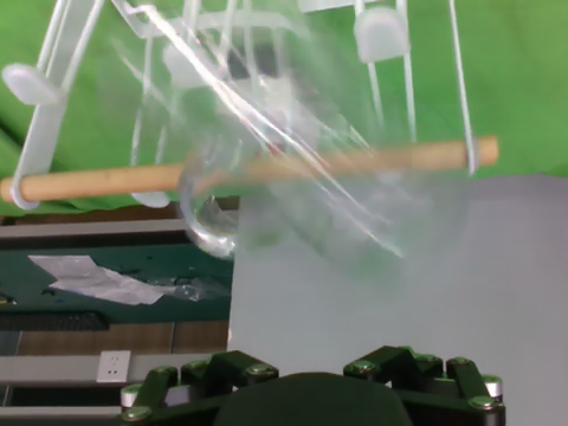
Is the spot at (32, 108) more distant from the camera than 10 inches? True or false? true
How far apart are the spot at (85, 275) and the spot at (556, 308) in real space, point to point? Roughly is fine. roughly 34 inches
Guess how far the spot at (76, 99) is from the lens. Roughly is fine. roughly 20 inches
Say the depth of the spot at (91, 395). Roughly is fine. roughly 56 inches
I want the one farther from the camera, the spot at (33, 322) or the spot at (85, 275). the spot at (33, 322)
